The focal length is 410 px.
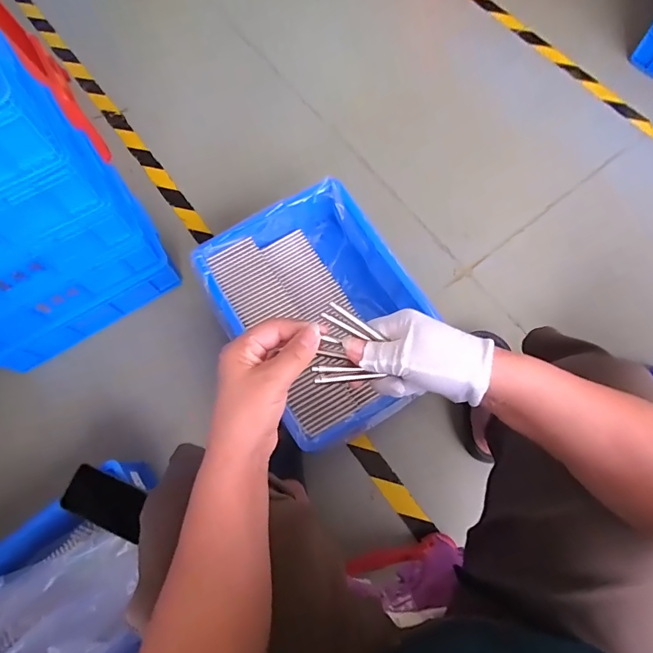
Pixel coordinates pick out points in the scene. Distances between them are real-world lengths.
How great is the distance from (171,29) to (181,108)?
0.170 meters

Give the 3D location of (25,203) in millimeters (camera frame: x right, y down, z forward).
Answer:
(-425, -175, 581)

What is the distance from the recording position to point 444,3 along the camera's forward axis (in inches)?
44.90

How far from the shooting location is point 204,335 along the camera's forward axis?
1009 mm

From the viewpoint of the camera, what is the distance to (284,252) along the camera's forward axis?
2.569ft

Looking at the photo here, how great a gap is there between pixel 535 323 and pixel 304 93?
0.794m

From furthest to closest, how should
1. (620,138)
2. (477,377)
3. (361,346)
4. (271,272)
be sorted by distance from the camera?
(620,138) > (271,272) > (361,346) > (477,377)

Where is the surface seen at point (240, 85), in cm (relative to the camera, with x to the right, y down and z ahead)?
(-22.3, -62.3, 106.1)

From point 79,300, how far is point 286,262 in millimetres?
420

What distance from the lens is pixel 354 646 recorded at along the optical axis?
1.205 ft

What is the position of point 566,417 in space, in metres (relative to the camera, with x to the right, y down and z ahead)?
(0.176, 0.067, 0.301)

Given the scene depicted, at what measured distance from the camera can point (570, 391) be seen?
12.09 inches

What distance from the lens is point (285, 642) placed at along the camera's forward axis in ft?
1.153

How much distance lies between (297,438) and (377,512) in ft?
0.860

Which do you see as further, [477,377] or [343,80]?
[343,80]

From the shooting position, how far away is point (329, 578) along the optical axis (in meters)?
0.405

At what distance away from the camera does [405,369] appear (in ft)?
1.042

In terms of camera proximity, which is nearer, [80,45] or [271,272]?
[271,272]

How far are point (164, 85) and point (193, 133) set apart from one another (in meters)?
0.132

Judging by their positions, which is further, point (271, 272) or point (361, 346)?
point (271, 272)

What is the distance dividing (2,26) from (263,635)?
116.3 cm

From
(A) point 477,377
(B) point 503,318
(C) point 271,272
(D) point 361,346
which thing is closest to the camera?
(A) point 477,377

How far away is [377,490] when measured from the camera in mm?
783
